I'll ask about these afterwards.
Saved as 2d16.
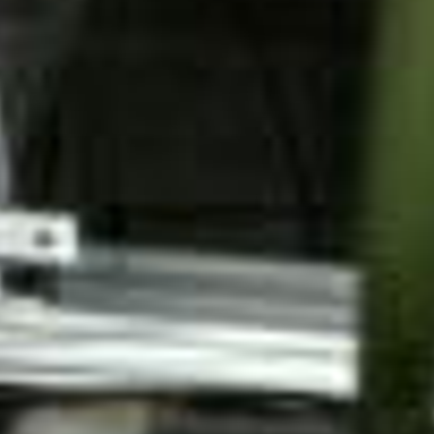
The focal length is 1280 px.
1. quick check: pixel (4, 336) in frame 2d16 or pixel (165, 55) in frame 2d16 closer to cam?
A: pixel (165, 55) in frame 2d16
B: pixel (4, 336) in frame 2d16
B: pixel (4, 336) in frame 2d16
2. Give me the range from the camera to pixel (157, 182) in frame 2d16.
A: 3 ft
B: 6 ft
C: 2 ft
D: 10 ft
B: 6 ft
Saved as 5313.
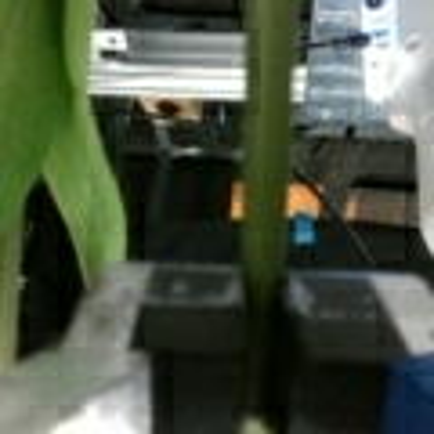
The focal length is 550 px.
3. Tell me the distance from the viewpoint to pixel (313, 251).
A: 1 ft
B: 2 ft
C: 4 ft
C: 4 ft
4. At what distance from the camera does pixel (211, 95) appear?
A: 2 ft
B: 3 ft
A: 2 ft
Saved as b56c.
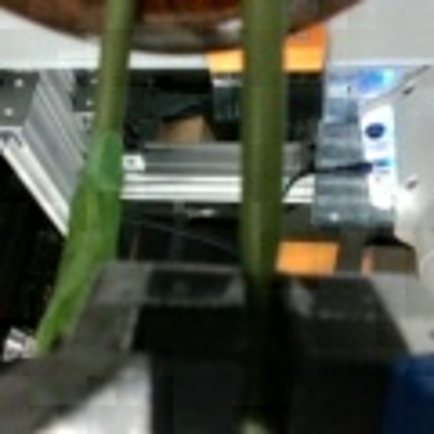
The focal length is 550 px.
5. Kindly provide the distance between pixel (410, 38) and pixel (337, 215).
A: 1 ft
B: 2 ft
A: 1 ft
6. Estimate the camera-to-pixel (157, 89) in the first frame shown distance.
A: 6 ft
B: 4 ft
A: 6 ft
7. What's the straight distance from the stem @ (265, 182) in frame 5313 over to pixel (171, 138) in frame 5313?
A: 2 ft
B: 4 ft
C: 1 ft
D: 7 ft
D: 7 ft
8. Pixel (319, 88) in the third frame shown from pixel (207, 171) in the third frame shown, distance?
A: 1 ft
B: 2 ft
A: 1 ft
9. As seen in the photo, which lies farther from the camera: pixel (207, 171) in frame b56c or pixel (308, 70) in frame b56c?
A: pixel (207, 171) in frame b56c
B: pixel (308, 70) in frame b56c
A: pixel (207, 171) in frame b56c
